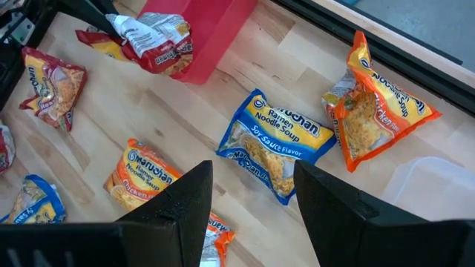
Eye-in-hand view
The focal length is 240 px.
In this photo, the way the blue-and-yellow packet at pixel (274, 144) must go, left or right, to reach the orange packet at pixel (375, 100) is right.
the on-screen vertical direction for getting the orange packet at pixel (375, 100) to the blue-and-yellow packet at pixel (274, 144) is down
